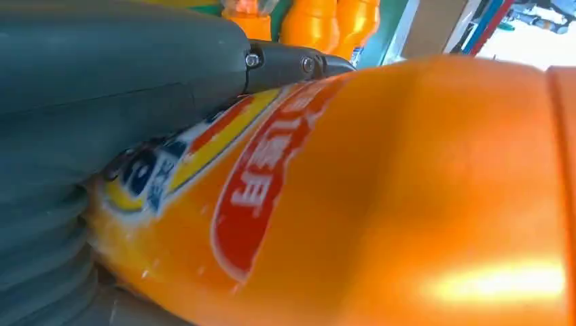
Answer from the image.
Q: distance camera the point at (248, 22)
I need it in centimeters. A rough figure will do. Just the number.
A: 29
